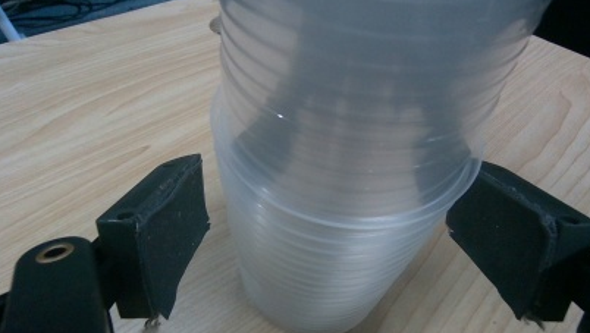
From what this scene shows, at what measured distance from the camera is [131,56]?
27.4cm

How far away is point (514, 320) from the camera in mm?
148

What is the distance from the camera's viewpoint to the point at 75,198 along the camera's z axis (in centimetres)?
18.0

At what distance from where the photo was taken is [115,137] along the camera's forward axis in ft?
0.69

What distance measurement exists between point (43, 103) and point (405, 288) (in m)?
0.27

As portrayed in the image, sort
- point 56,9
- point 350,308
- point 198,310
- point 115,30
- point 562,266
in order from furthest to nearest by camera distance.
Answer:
point 56,9 > point 115,30 > point 198,310 > point 350,308 > point 562,266

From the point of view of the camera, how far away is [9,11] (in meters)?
1.49

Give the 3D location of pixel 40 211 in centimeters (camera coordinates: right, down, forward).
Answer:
(-13.8, 2.5, 17.3)

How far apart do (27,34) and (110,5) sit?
0.40 meters

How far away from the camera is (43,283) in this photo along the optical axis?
0.06 meters

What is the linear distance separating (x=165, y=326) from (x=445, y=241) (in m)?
0.15

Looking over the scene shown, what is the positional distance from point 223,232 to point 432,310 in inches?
4.33

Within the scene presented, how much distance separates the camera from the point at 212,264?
0.16m

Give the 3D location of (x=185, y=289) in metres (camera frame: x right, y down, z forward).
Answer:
(-0.051, 0.058, 0.150)

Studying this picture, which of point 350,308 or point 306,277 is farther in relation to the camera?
point 350,308

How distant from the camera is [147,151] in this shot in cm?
20.5

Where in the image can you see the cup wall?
(347, 229)

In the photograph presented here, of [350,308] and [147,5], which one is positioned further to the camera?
[147,5]
